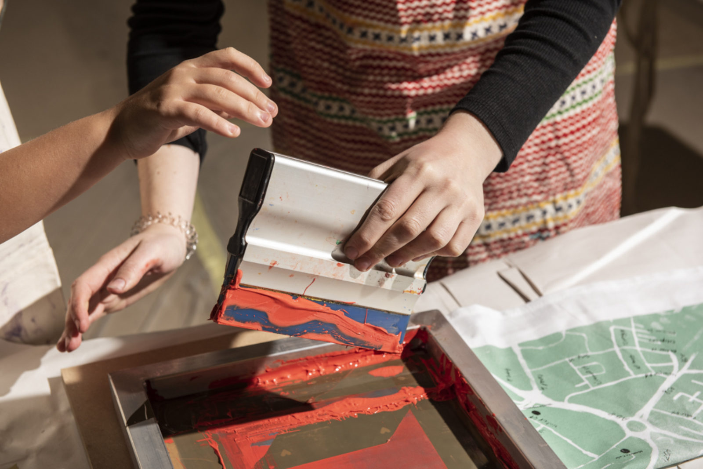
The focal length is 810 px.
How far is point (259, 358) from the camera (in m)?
0.76
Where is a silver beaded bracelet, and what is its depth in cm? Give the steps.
Location: (172, 222)
Edge pixels: (139, 218), (197, 238)
Span in the image = √((197 − 139)² + (238 − 218)²) = 61 px
Real span ≈ 6.8 cm
Distance from the camera = focal length × real span ÷ span in the image = 810 × 6.8 ÷ 61 = 90.3 cm
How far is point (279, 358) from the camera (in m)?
0.76
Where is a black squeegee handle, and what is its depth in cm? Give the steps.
Location: (249, 206)
Edge pixels: (226, 286), (264, 150)
Span in the image = √((264 − 226)² + (286 − 150)²) = 141 px
Real span ≈ 11.1 cm
Distance from the camera = focal length × real span ÷ span in the image = 810 × 11.1 ÷ 141 = 63.8 cm
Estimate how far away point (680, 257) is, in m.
0.93
